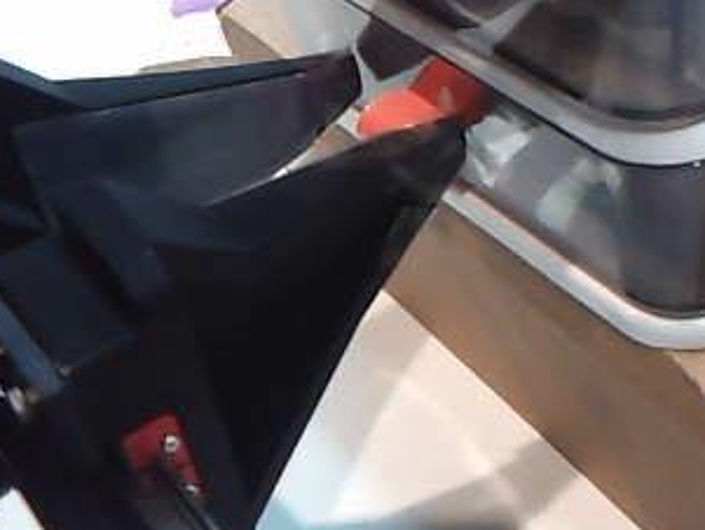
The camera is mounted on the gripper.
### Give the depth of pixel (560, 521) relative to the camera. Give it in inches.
roughly 10.9 inches

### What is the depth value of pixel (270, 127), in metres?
roughly 0.211 metres

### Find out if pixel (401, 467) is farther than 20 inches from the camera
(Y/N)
N

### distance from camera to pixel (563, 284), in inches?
roughly 8.1 inches

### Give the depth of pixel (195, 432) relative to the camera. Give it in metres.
roughly 0.157 metres

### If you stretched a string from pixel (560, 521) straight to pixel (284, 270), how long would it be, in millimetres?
roughly 133 millimetres

